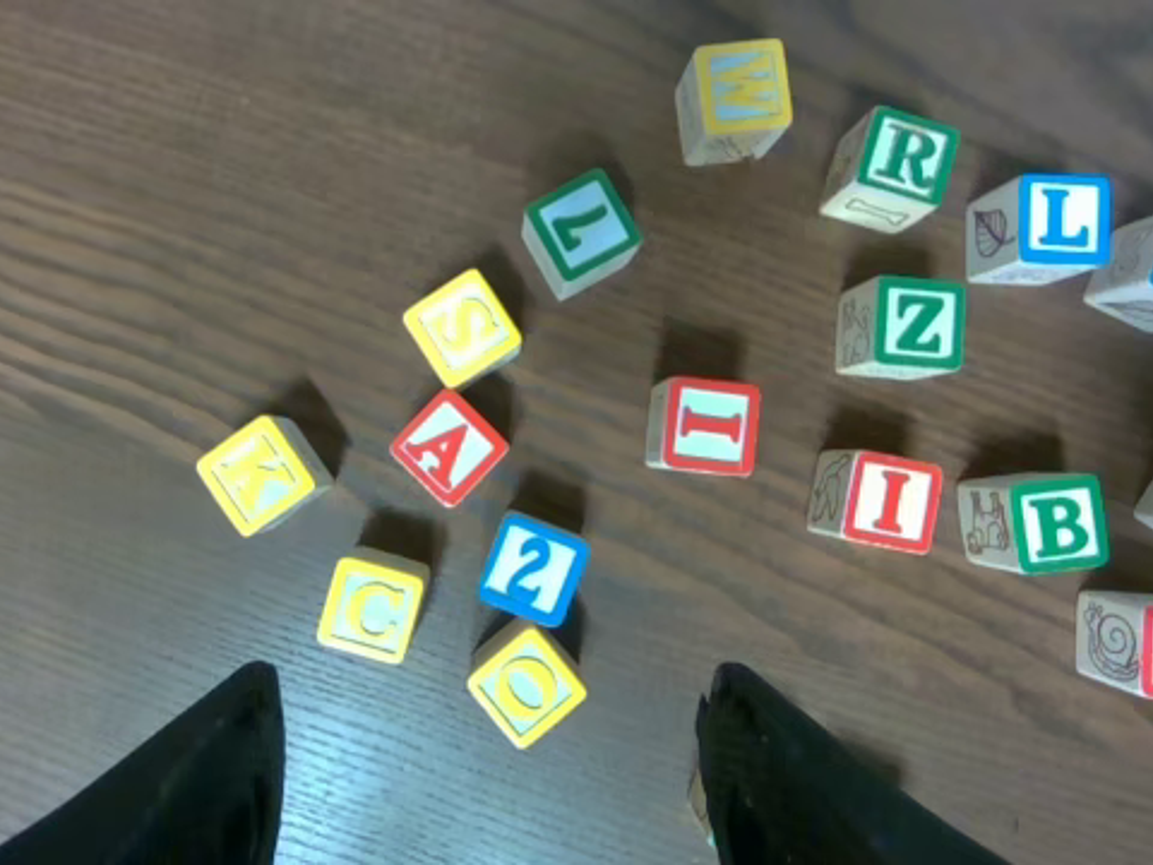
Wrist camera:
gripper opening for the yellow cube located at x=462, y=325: 2.9 centimetres
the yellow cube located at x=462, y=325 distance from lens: 25.9 centimetres
